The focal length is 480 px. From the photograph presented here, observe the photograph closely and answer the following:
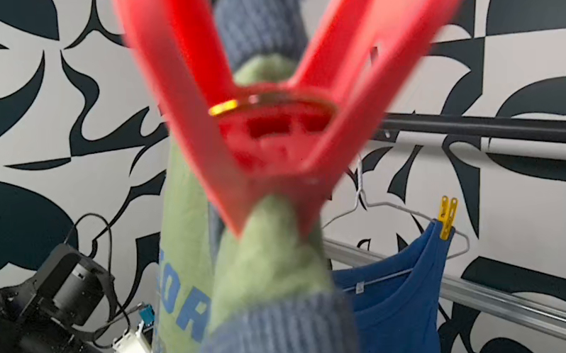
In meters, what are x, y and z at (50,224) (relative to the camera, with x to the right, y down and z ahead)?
(-0.399, 0.076, 0.816)

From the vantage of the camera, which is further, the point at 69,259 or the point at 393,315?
the point at 393,315

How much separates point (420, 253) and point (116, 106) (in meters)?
0.57

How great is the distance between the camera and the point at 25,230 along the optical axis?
2.601 ft

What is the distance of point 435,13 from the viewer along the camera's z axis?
0.07 m

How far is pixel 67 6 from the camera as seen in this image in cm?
78.1

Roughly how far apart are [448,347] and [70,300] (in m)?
0.66

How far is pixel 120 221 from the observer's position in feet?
2.94

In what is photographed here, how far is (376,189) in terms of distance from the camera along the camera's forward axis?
0.94 meters

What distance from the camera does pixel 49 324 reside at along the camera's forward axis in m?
0.51

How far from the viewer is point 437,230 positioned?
2.152 ft

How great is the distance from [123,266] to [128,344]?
0.41 metres

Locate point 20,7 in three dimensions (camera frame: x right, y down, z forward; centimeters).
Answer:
(-40.7, -24.5, 73.8)

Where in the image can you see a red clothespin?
(278, 146)

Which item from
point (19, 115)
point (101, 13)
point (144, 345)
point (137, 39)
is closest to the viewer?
point (137, 39)

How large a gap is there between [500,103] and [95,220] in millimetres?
708

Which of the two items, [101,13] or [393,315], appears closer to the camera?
[393,315]

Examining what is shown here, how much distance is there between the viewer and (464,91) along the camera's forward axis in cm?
76.1
